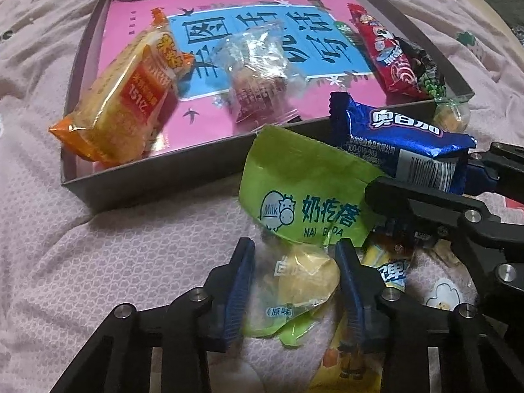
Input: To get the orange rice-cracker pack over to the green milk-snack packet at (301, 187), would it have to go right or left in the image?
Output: Right.
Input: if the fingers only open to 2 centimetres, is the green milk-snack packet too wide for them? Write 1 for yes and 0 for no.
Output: 1
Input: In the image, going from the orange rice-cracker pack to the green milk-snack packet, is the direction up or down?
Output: Down.
